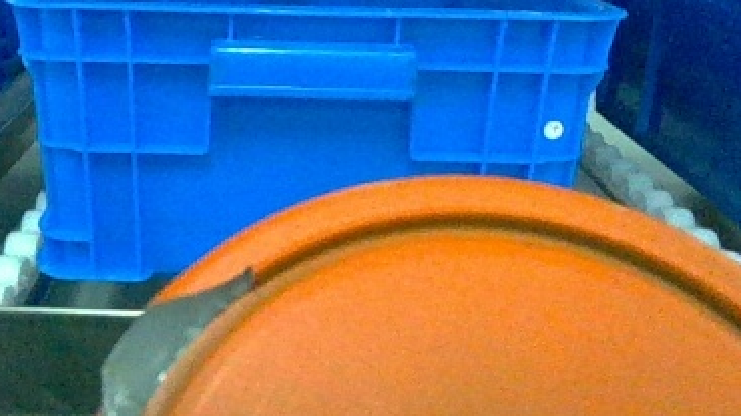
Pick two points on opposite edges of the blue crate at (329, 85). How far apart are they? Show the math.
Real size ≈ 30.1 cm
Opposite edges: (41, 117), (606, 55)
Apparent size = √((606 − 41)² + (117 − 55)²) = 568 px
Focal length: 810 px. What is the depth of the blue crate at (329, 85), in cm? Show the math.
Distance = focal length × real size / apparent size = 810 × 30.1 / 568 = 42.9 cm
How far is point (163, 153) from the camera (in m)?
0.437
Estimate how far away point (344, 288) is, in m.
0.120
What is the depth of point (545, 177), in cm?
45.1
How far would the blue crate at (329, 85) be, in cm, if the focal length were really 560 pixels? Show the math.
Distance = focal length × real size / apparent size = 560 × 30.1 / 568 = 29.7 cm
